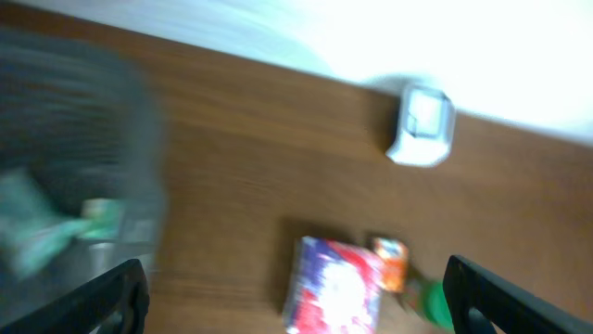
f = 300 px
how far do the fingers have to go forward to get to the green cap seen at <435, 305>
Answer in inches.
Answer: Depth-wise, along the approach, the green cap seen at <435, 305> lies in front of the fingers by 8.9 inches.
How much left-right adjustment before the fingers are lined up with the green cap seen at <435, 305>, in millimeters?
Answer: The horizontal offset in the image from the tool tip to the green cap seen at <435, 305> is 197 millimeters to the right.
